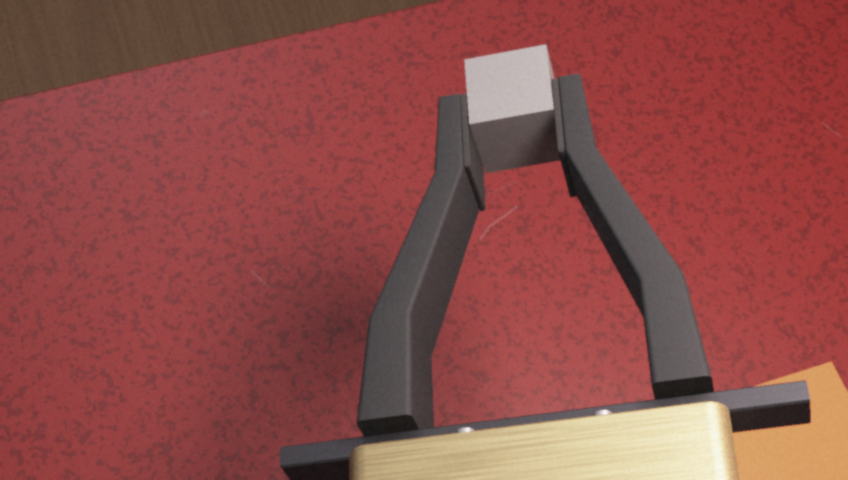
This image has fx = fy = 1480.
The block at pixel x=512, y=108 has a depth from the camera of 41.3 cm.
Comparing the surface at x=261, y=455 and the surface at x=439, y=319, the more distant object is the surface at x=261, y=455.
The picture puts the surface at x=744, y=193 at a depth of 60.1 cm.
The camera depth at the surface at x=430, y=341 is 40.1 cm.
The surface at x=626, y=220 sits 38.4 cm from the camera.
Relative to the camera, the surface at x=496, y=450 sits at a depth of 35.5 cm.
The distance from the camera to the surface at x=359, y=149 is 60.1 cm.
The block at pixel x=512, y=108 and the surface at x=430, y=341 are 7.0 cm apart.
